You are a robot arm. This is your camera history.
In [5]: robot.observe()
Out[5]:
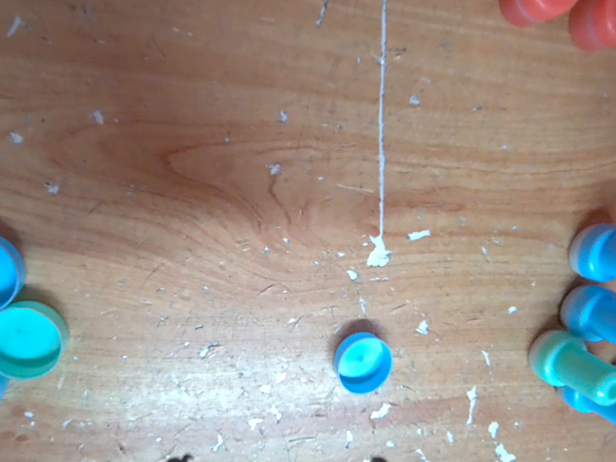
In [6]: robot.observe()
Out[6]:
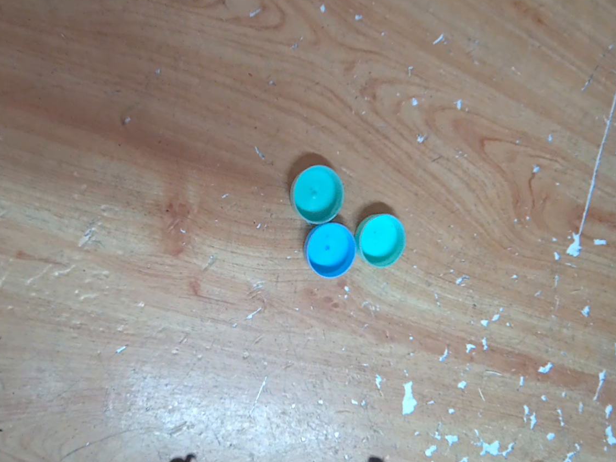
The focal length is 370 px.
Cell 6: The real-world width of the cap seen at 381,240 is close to 2.7cm.
